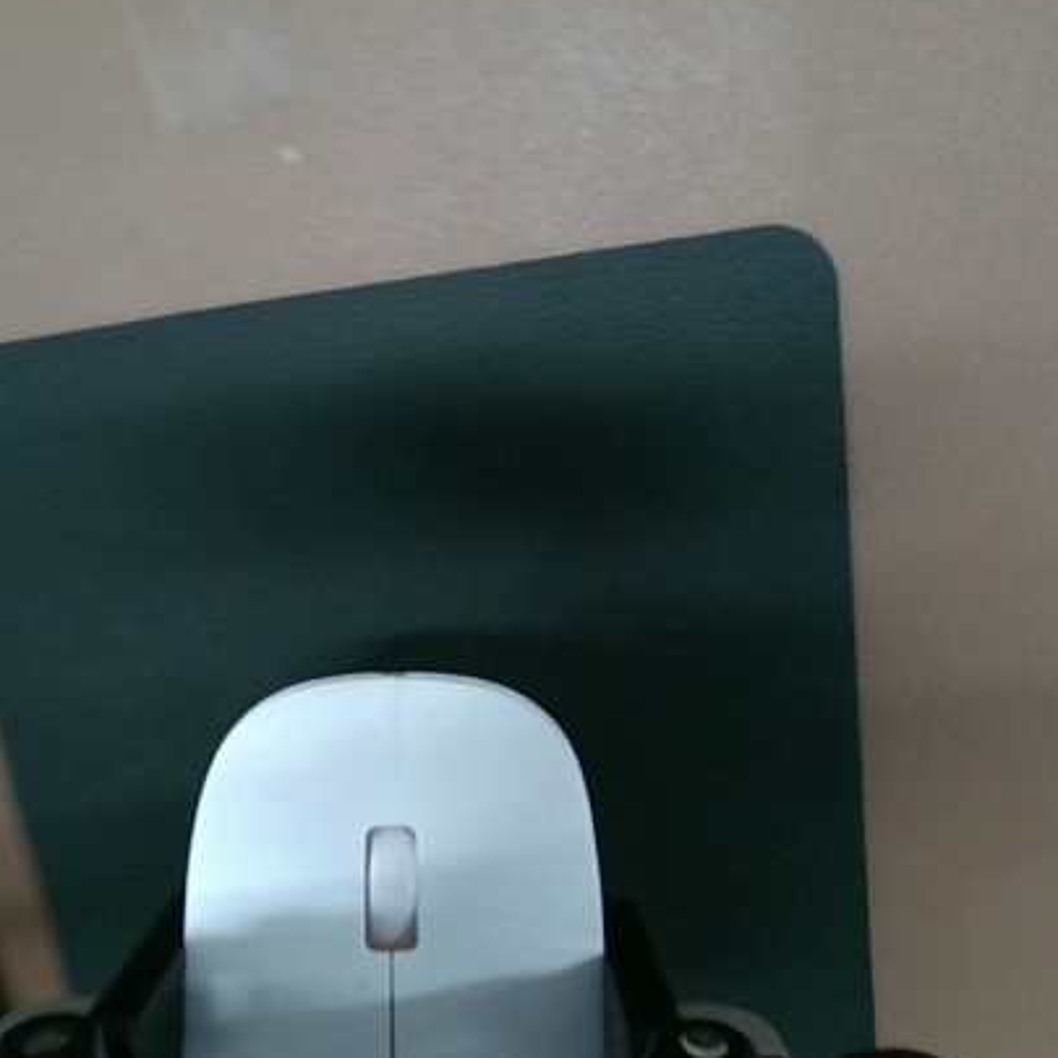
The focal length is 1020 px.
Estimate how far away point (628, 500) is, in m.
0.177
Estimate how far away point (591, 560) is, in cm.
18.0
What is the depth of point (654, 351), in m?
0.170
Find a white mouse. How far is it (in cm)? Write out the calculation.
Location: (395, 884)
Edges: (186, 926), (602, 926)
Span in pixels = 602 - 186 = 416 px
True span ~ 5.9 cm
Depth = focal length * true span / span in pixels = 1020 * 5.9 / 416 = 14.5 cm
